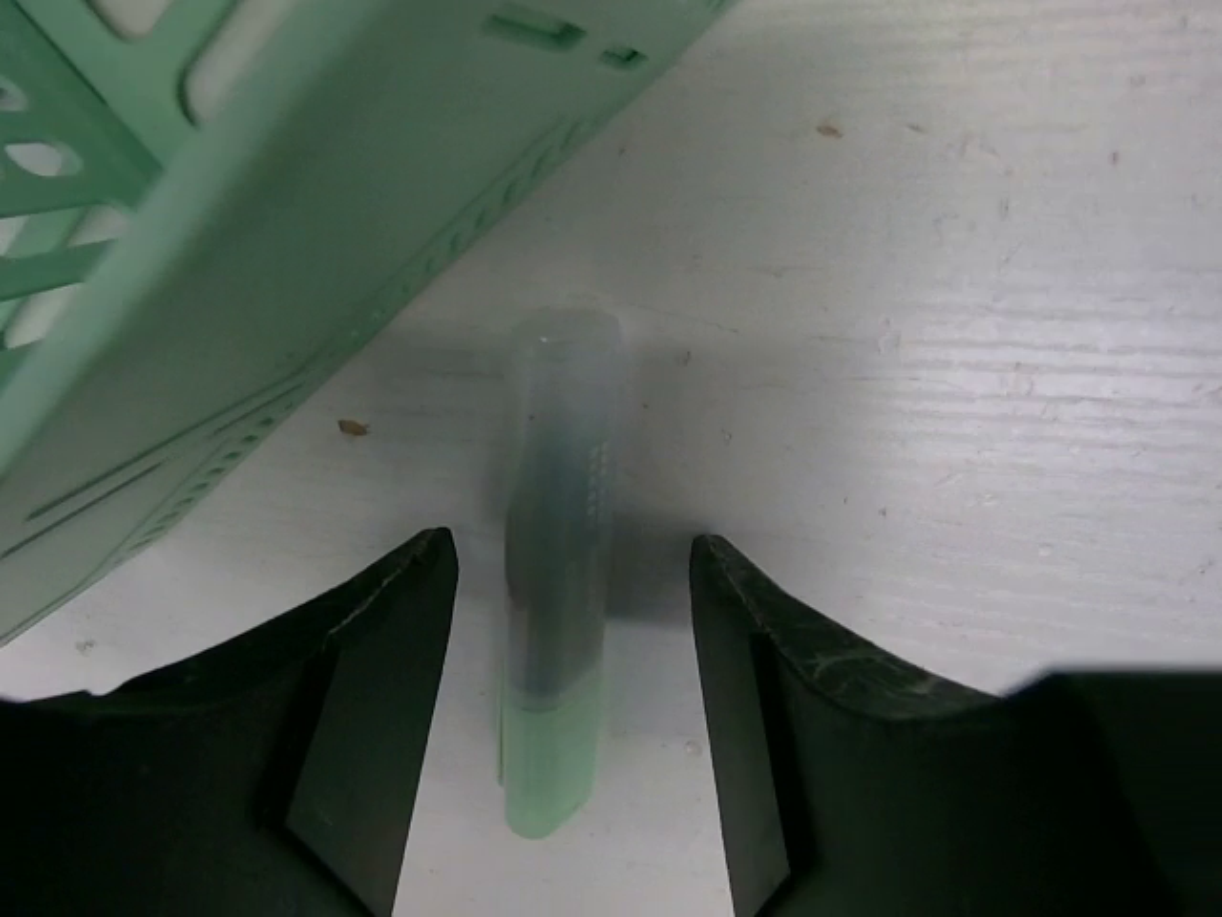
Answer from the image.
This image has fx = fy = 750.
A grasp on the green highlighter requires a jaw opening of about 21 mm.
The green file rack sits 54 mm from the camera.
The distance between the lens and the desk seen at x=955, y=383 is 127 mm.
